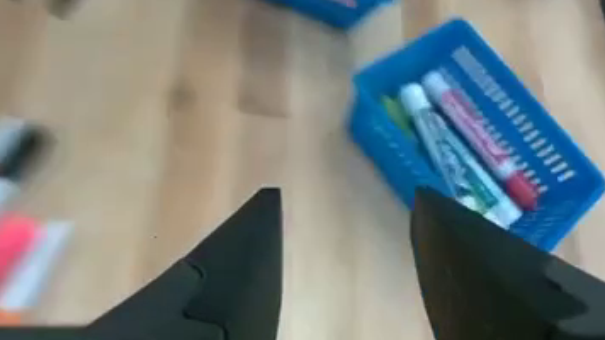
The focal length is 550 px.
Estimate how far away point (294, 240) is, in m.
0.34
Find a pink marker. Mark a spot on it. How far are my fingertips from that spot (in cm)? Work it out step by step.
Where the fingertips would meet: pixel (347, 205), depth ~ 10.9 cm
Pink marker: pixel (449, 97), depth ~ 40.7 cm
Forward = object depth - fingertip depth = 40.7 - 10.9 = 29.8 cm
Right of the fingertips ~ 10.4 cm
Down from the fingertips ~ -2.9 cm
Straight-line distance = sqrt(forward**2 + right**2 + down**2) = sqrt(29.8**2 + 10.4**2 + (-2.9)**2) = 31.7 cm
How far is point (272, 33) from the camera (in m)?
0.41
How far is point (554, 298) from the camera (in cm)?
6.3
